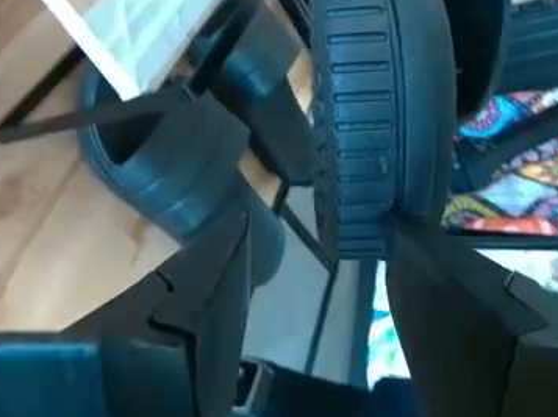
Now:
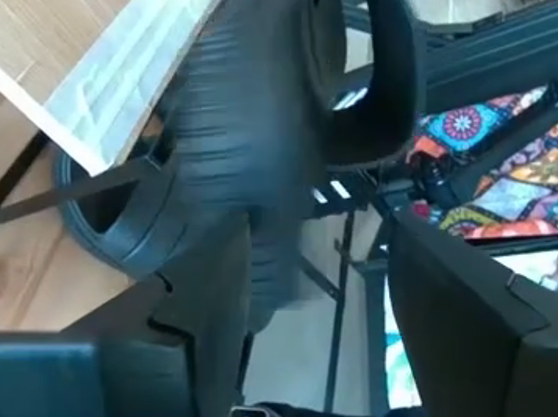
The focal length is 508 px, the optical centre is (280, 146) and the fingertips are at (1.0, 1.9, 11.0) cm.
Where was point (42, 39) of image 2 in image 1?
out of view
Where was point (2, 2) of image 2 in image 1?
out of view
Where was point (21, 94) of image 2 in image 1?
[61, 2]
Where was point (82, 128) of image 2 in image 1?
[118, 48]
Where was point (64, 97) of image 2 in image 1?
[104, 12]
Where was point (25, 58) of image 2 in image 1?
out of view
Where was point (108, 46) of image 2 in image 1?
out of view
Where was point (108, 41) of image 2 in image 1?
out of view
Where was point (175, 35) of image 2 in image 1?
out of view
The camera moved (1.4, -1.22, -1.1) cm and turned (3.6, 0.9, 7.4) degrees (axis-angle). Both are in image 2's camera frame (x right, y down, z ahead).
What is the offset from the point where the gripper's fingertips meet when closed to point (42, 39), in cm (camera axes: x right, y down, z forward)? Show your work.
Match in image 1: out of view, so can't triangulate
Estimated depth ≈ 24.9 cm
Right of the camera = (x − centre x) × depth / focal length = (42 − 280) × 24.9 / 508 = -11.7 cm
Down from the camera = (y − centre y) × depth / focal length = (39 − 146) × 24.9 / 508 = -5.2 cm
Offset = (right, down, depth) − fingertips = (-11.7, -5.2, 24.9) − (1.0, 1.9, 11.0) = (-12.7, -7.1, 13.9) cm
Between the fingers? no
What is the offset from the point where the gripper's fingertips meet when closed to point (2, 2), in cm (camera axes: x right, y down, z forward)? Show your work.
Match in image 1: out of view, so can't triangulate
Estimated depth ≈ 23.6 cm
Right of the camera ≈ -13.1 cm
Down from the camera ≈ -6.8 cm
Offset = (right, down, depth) − fingertips = (-13.1, -6.8, 23.6) − (1.0, 1.9, 11.0) = (-14.1, -8.7, 12.6) cm
Between the fingers? no
